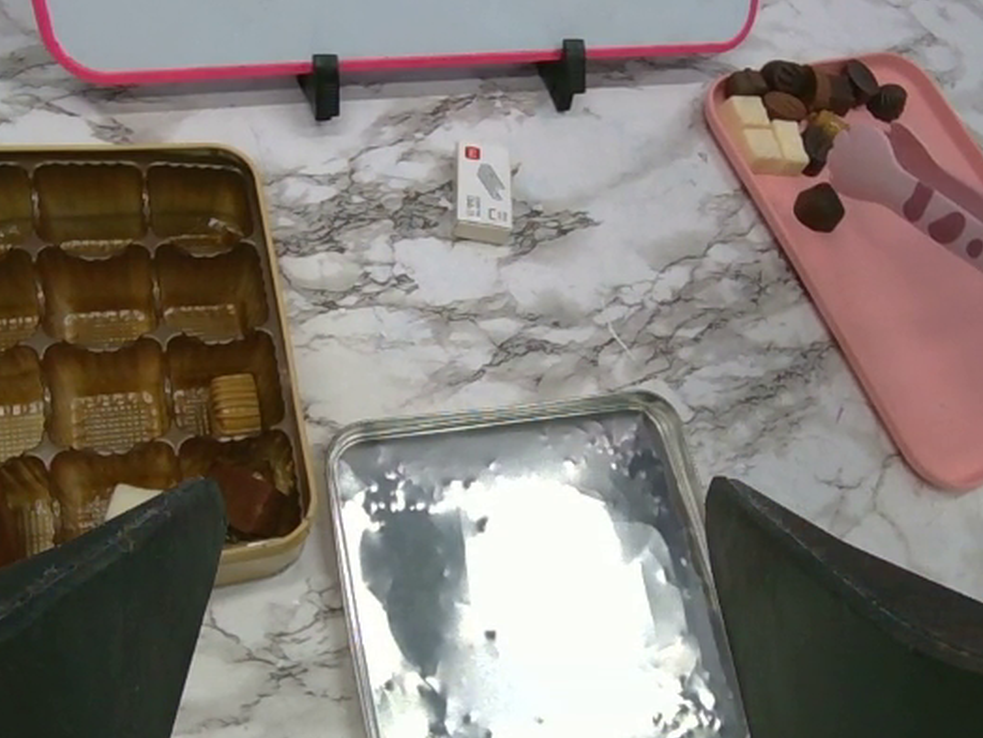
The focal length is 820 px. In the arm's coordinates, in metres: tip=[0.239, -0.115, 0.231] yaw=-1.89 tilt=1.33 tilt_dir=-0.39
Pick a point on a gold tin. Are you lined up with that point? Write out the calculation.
Gold tin: at (4, 299)
Spot straight below the gripper: (330, 659)
Error right in the image ~ -0.147 m
Error up in the image ~ 0.132 m
Image right, in the arm's axes = (cos(yaw), sin(yaw)) = (cos(-1.89), sin(-1.89)) = (-0.314, -0.949)
Image up, in the arm's axes = (-sin(yaw), cos(yaw)) = (0.949, -0.314)
Move = error right * image right + error up * image up = -0.147 * (-0.314, -0.949) + 0.132 * (0.949, -0.314) = (0.171, 0.098) m
New position = tip + move = (0.239, -0.115) + (0.171, 0.098) = (0.410, -0.017) m
Length of the move = sqrt(0.171**2 + 0.098**2) = 0.197 m
Lined up (within 0.02 m)? 0.197 >= 0.02, so no
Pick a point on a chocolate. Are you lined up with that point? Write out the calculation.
Chocolate: at (816, 205)
Spot straight below the gripper: (330, 659)
Error right in the image ~ 0.278 m
Error up in the image ~ 0.283 m
Image right, in the arm's axes = (cos(yaw), sin(yaw)) = (cos(-1.89), sin(-1.89)) = (-0.314, -0.949)
Image up, in the arm's axes = (-sin(yaw), cos(yaw)) = (0.949, -0.314)
Move = error right * image right + error up * image up = 0.278 * (-0.314, -0.949) + 0.283 * (0.949, -0.314) = (0.181, -0.353) m
New position = tip + move = (0.239, -0.115) + (0.181, -0.353) = (0.420, -0.468) m
Length of the move = sqrt(0.181**2 + (-0.353)**2) = 0.397 m
Lined up (within 0.02 m)? 0.397 >= 0.02, so no
